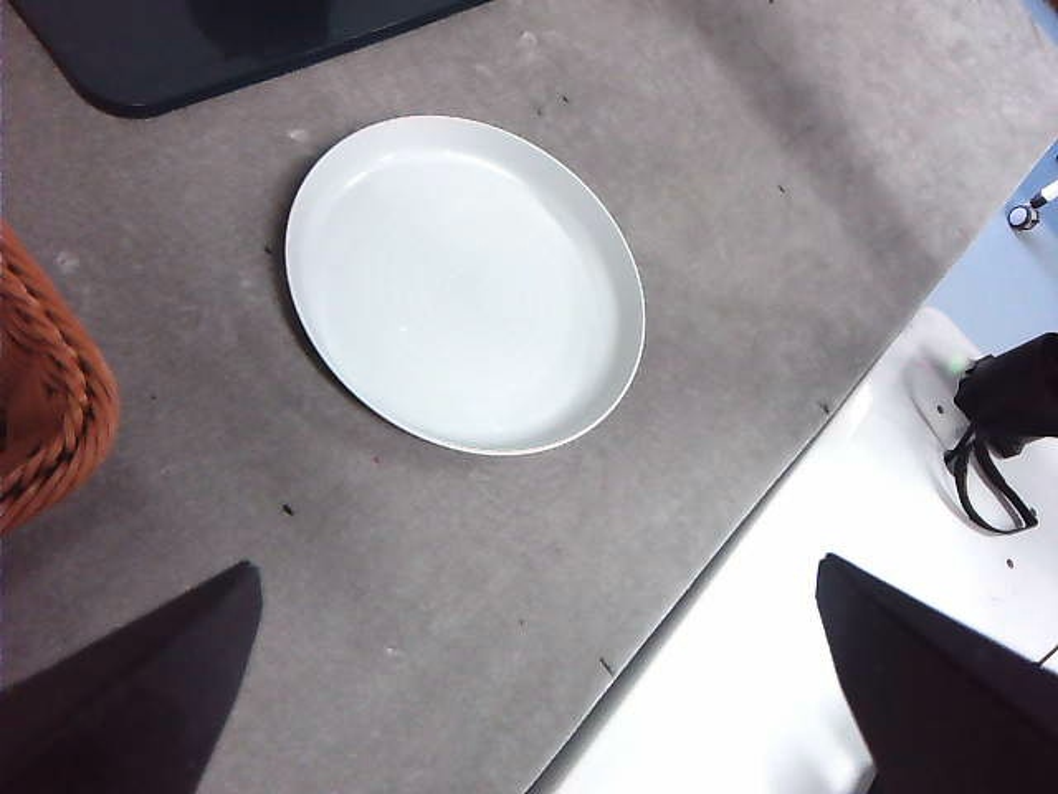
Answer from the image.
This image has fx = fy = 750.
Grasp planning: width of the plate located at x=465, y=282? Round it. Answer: roughly 0.19 m
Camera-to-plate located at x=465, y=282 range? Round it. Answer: roughly 0.39 m
